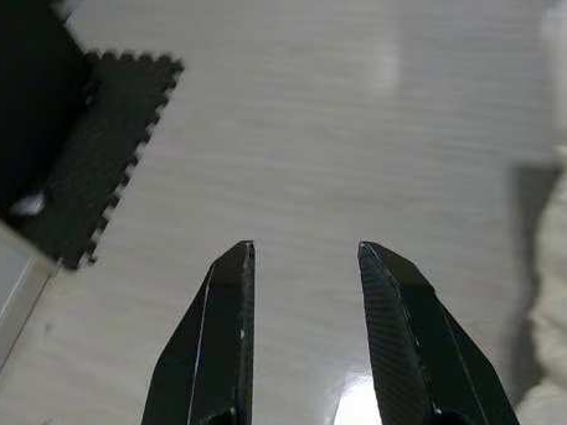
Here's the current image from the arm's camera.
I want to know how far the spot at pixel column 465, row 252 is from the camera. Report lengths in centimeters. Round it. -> 86
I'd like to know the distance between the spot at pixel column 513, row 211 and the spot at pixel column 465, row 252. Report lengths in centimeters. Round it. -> 11
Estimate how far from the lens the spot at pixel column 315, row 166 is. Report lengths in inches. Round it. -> 39
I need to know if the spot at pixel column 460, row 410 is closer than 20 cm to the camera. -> Yes.
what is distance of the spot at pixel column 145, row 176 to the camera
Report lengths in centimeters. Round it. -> 105
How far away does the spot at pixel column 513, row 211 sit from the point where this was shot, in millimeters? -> 875
